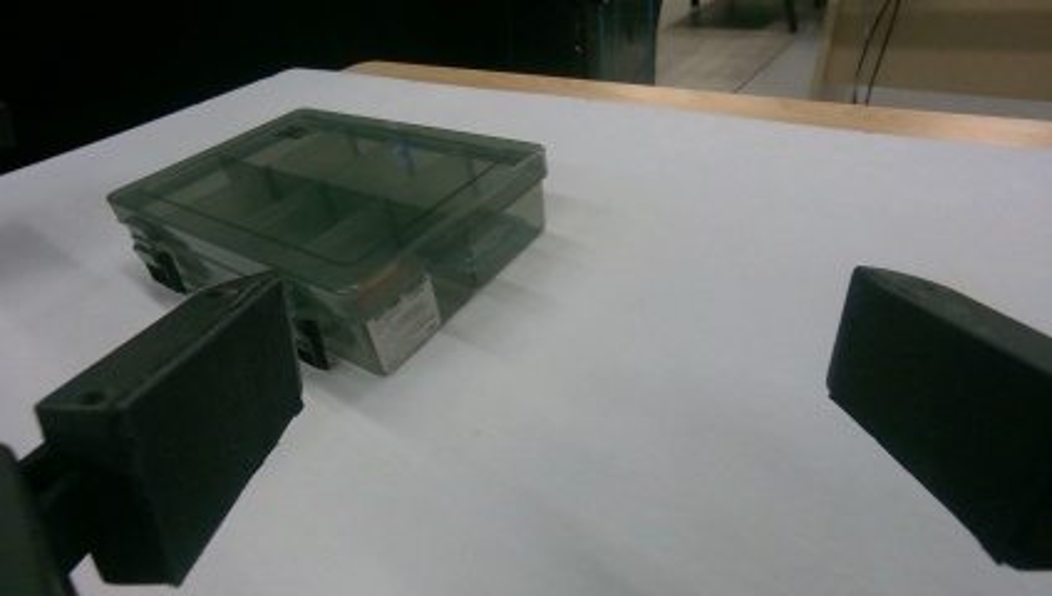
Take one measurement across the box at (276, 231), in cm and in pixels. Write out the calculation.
Actual span ≈ 20.4 cm
Endpoints: (113, 206), (503, 266)
Apparent span = √((503 - 113)² + (266 - 206)²) = 395 px
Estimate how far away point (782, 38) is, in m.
2.779
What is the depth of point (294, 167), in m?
0.296
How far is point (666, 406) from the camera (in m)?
0.193
